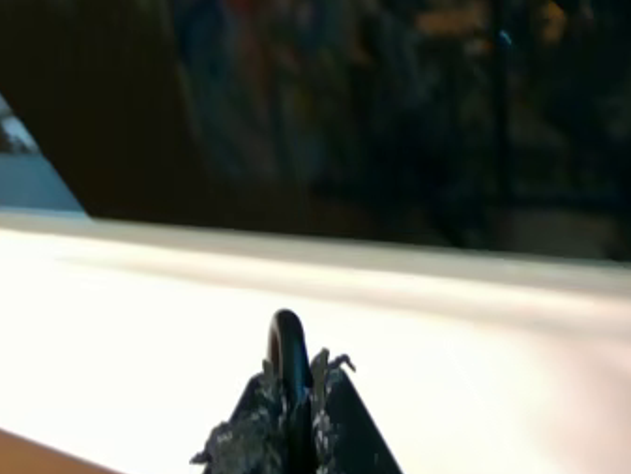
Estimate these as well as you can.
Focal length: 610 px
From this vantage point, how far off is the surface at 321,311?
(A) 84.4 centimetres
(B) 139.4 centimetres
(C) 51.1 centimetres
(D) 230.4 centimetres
(C)
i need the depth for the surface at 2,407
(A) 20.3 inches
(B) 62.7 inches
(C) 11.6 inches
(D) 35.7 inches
(D)
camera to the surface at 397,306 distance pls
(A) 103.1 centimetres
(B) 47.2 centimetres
(B)
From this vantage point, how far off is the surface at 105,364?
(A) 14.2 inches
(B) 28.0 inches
(B)
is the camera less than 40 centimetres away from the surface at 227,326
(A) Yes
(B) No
(B)
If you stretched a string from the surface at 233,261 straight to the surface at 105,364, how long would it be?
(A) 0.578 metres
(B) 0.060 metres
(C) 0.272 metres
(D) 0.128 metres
(C)
